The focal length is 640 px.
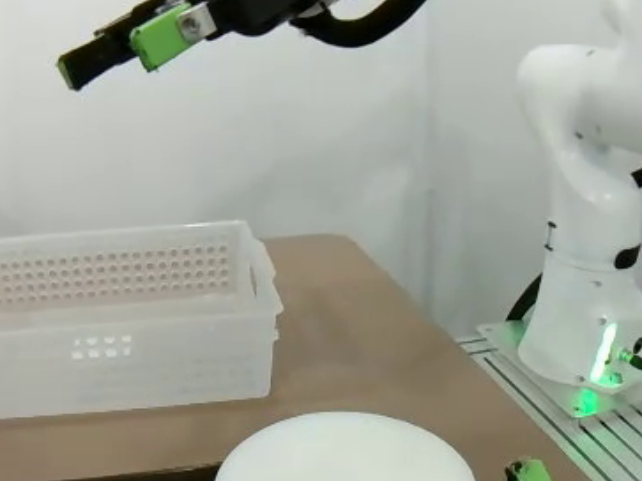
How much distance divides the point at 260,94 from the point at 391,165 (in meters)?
0.404

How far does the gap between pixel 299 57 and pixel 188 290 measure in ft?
3.083

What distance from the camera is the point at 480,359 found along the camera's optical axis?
0.831 metres

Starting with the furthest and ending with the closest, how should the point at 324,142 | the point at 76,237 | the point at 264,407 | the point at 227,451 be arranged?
the point at 324,142, the point at 76,237, the point at 264,407, the point at 227,451

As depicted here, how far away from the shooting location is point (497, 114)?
62.61 inches

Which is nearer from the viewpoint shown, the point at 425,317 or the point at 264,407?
the point at 264,407

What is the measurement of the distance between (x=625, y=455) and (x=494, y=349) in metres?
0.263

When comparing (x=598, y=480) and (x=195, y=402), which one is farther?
(x=598, y=480)

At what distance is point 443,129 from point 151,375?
1.388 meters

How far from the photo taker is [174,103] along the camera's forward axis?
4.362 feet

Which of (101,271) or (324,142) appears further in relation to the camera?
(324,142)

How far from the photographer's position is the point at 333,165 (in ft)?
5.094

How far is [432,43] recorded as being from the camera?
5.124 ft

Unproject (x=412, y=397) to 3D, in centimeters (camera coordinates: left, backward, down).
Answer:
(-6.9, -46.2, 11.5)

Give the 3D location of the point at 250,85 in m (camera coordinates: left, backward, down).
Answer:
(0.155, -1.397, -0.346)

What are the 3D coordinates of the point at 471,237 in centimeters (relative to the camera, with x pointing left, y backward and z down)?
(-42.6, -178.6, -1.2)

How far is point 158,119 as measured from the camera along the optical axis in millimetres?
1323

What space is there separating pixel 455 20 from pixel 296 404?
52.92 inches

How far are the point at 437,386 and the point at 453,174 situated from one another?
1.323m

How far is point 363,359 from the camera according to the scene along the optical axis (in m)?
0.510

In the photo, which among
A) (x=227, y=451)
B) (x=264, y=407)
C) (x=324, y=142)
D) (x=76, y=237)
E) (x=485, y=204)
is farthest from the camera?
(x=485, y=204)

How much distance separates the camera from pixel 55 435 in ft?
1.271

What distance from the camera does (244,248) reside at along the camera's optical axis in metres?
0.587
